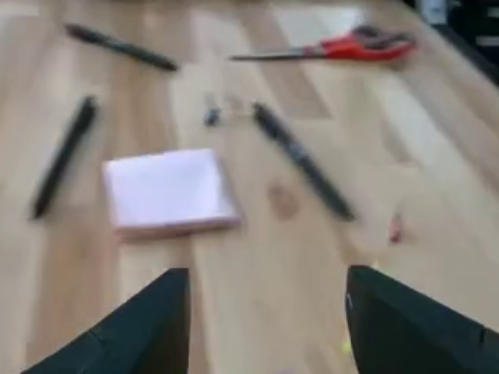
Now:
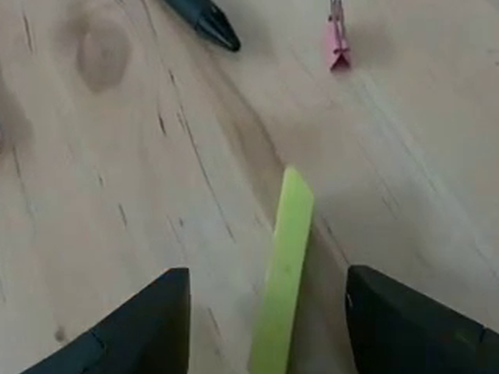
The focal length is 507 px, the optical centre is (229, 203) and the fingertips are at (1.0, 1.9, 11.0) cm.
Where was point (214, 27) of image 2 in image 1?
[340, 209]
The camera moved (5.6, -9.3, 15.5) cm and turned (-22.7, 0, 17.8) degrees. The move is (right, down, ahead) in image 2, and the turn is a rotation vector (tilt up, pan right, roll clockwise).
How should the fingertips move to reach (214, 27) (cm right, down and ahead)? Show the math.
Match in image 1: (340, 209)
Lens distortion: small
Without the rotation = (340, 209) rotated by (22.7, 0, -17.8) degrees = (313, -38)
Disparity in x = 313 − 214 = 99 px
Pixels from centre = 313 − 229 = 84 px
Depth = (focal length × move right − pixels from centre × move ahead) / disparity = (507 × 5.6 − 84 × 15.5) / 99 = (2839.2 − 1302) / 99 = 1537.2 / 99 = 15.5 cm
Right of the camera = (x − centre x) × depth / focal length = (214 − 229) × 15.5 / 507 = -0.5 cm
Down from the camera = (y − centre y) × depth / focal length = (27 − 203) × 15.5 / 507 = -5.4 cm
Offset = (right, down, depth) − fingertips = (-0.5, -5.4, 15.5) − (1.0, 1.9, 11.0) = (-1.5, -7.3, 4.5) cm
Between the fingers? no
